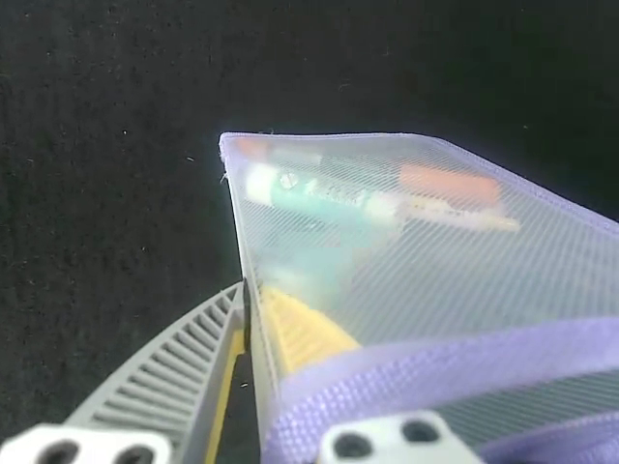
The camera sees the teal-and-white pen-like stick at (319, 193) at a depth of 21.8 centimetres.
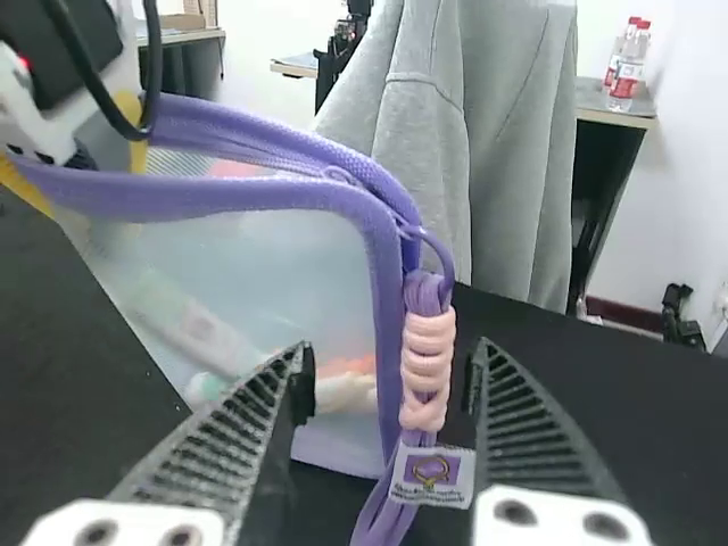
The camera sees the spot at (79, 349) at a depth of 34.9 centimetres.
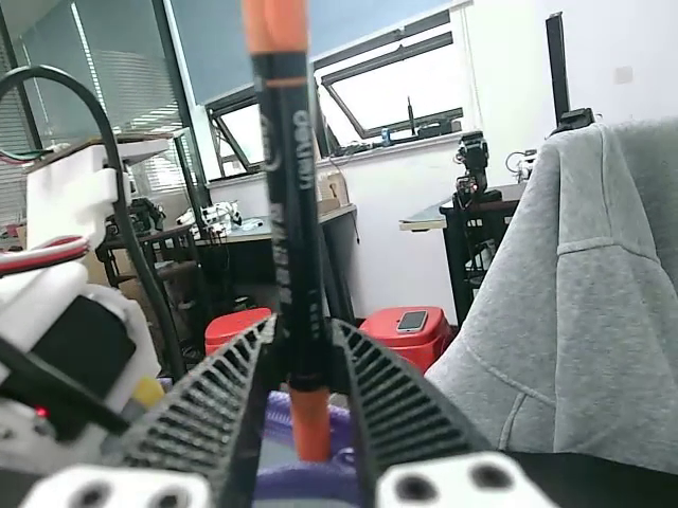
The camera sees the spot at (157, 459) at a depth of 8.1 centimetres.
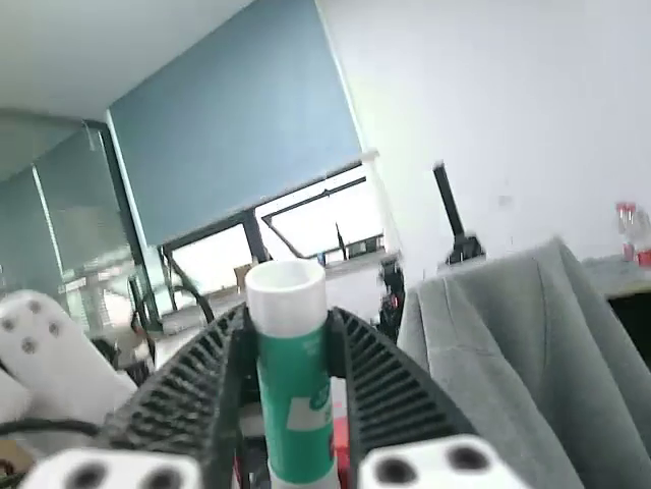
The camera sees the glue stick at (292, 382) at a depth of 12.2 centimetres.
